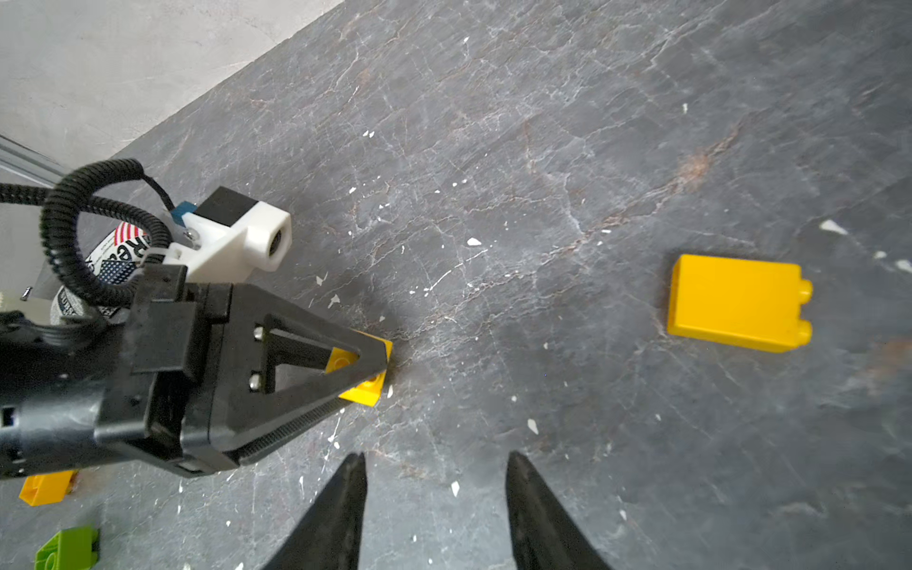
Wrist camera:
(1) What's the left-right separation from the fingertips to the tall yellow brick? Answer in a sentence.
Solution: Seen from the wrist camera, the tall yellow brick is offset from the fingertips by 12.2 cm right.
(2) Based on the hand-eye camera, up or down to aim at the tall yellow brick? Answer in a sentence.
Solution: To face the tall yellow brick head-on, the arm should shift in its camera frame up.
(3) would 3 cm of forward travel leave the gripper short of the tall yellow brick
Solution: Yes.
